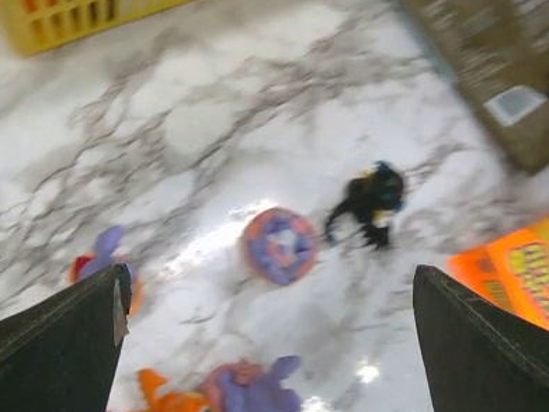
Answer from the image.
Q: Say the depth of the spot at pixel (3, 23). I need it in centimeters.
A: Looks like 38.9cm.
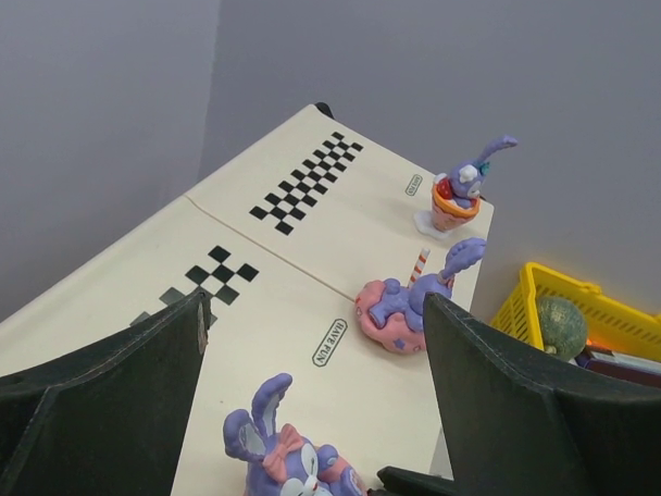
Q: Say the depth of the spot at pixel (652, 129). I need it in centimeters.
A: Looks like 60.1cm.
